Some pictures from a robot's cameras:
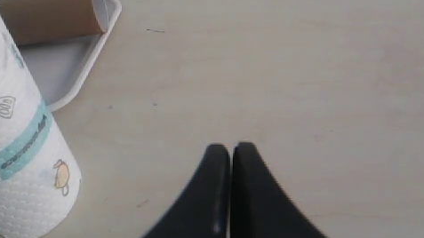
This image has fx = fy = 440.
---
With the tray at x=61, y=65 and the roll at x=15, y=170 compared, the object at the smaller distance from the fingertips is the roll.
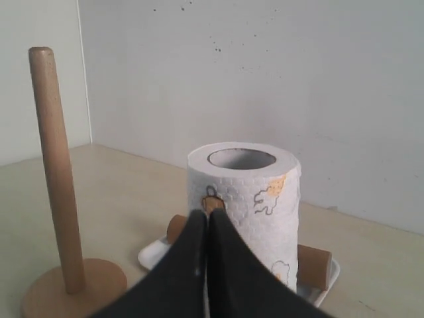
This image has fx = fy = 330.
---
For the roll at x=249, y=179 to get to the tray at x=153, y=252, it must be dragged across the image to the left.
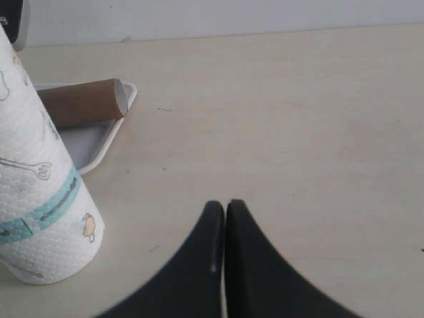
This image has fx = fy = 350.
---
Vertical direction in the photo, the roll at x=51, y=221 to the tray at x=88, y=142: up.
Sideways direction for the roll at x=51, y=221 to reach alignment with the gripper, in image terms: right.
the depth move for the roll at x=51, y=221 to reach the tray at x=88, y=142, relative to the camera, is farther
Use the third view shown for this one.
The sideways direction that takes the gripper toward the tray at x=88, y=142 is left.
